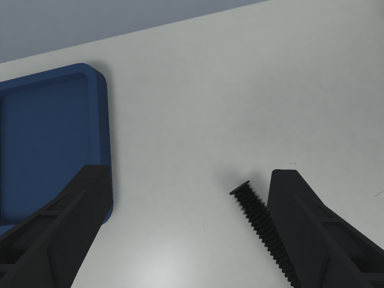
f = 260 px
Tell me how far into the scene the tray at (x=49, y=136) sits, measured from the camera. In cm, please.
22.1 centimetres.
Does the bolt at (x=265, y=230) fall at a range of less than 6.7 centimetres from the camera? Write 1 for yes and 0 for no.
0
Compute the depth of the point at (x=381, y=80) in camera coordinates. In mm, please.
165 millimetres.
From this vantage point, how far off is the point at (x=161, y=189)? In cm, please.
19.4 centimetres.
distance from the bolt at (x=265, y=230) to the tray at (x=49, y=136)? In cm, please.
18.4 centimetres.
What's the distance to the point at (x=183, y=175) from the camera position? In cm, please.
19.1 centimetres.
